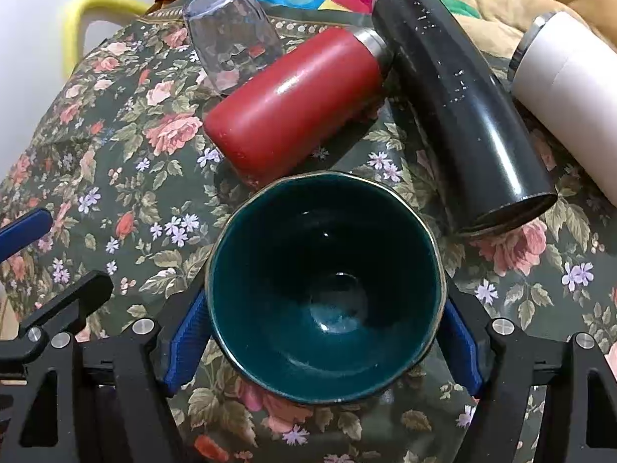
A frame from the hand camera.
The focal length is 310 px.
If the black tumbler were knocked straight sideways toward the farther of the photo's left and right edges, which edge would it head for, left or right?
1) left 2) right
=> 1
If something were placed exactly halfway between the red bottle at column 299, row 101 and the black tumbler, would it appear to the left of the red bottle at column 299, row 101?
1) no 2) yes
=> 1
